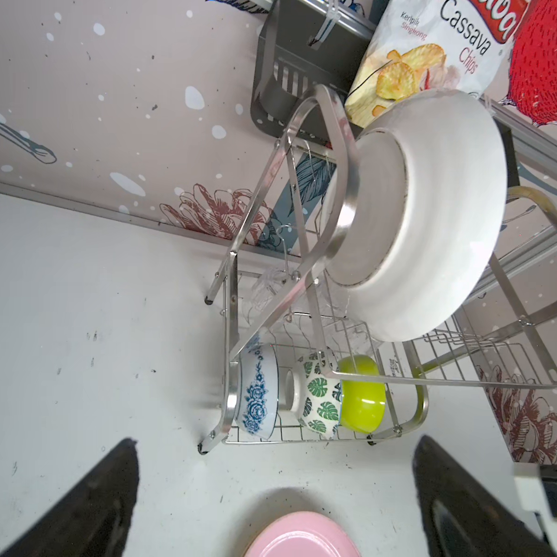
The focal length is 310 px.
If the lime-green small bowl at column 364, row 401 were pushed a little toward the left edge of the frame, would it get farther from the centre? no
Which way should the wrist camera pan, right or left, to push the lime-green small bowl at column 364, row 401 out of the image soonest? left
